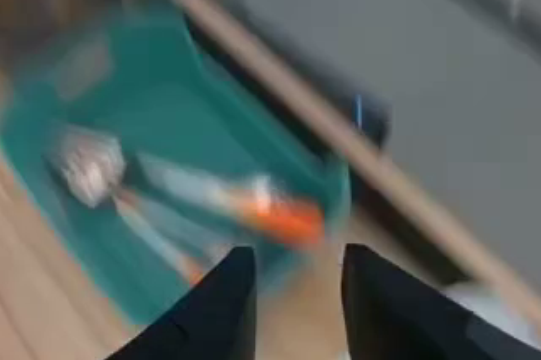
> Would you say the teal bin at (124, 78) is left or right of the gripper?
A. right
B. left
B
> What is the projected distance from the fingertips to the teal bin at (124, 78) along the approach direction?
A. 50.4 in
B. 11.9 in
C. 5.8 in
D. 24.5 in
B
